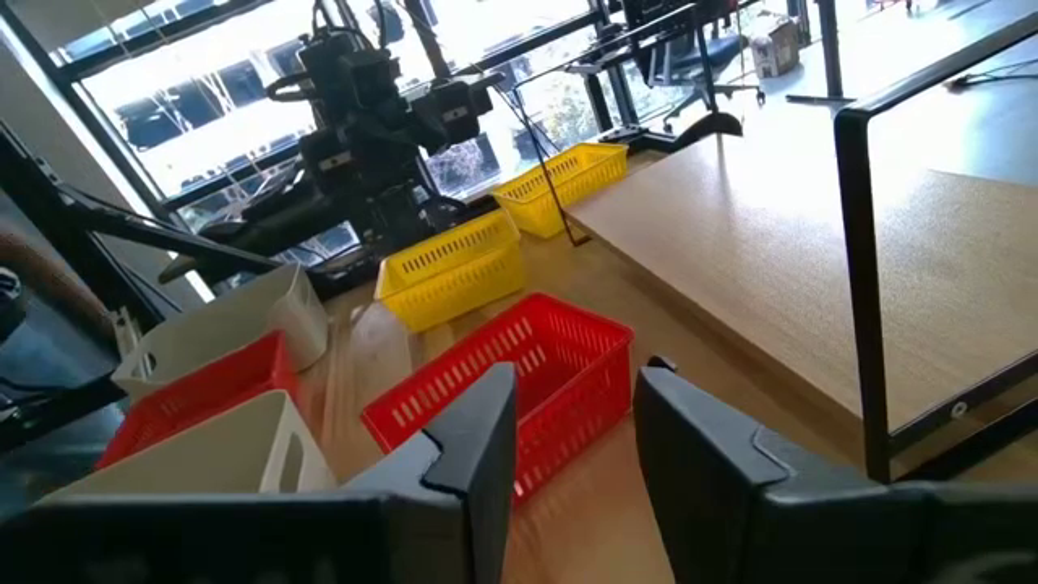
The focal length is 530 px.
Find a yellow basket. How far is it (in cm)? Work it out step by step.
Location: (459, 270)
Opposite edges: (385, 302), (517, 245)
Size in the image = √((517 − 385)² + (302 − 245)²) = 144 px
Actual size ≈ 14.1 cm
Distance = focal length × actual size / size in the image = 530 × 14.1 / 144 = 51.9 cm
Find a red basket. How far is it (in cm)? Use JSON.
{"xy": [563, 346], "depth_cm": 37.6}
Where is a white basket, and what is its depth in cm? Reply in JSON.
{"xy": [276, 305], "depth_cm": 53.8}
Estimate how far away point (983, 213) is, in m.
0.314
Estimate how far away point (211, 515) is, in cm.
3.4
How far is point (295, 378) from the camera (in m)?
0.534
